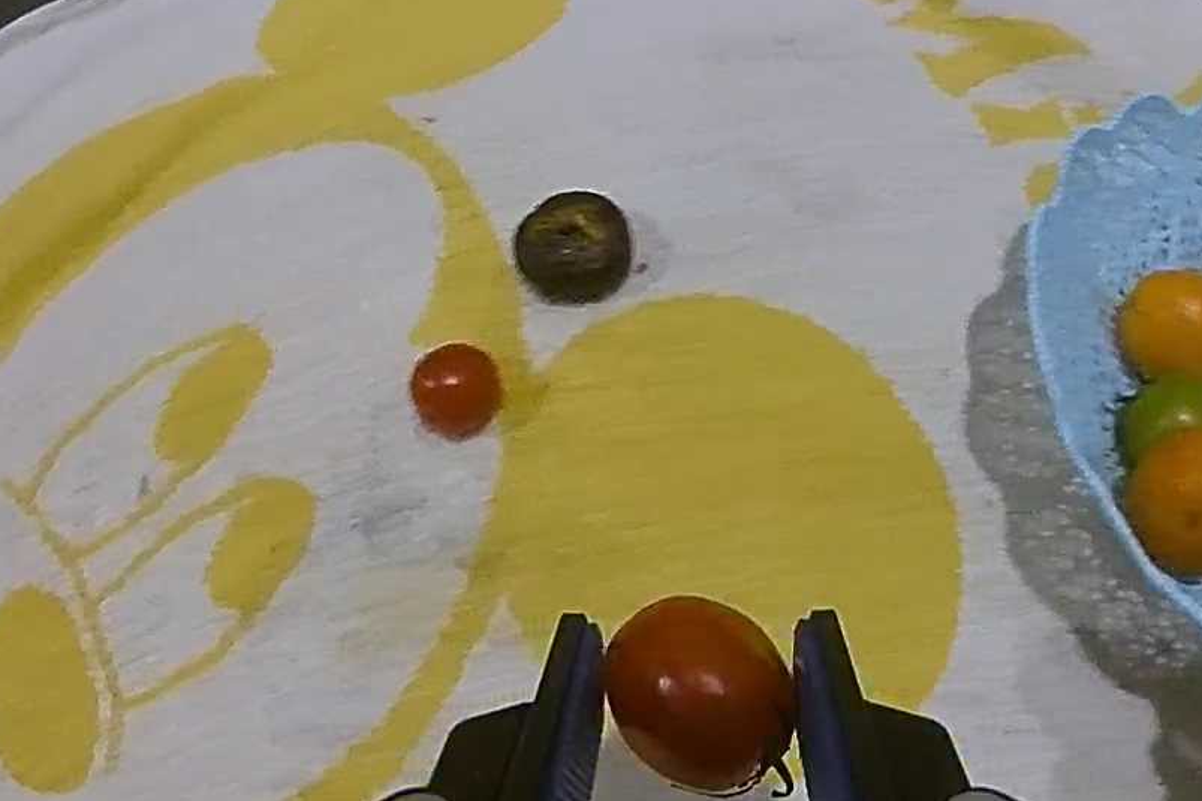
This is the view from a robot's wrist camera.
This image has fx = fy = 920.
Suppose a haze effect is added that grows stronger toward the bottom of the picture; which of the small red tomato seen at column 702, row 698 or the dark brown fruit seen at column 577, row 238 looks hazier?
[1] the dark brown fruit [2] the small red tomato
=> 2
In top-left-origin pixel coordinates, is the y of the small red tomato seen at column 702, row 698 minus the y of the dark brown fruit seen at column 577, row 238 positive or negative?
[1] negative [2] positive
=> 2
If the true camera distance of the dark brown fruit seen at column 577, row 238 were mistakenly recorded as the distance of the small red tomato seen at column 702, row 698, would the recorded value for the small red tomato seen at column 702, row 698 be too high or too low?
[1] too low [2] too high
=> 2
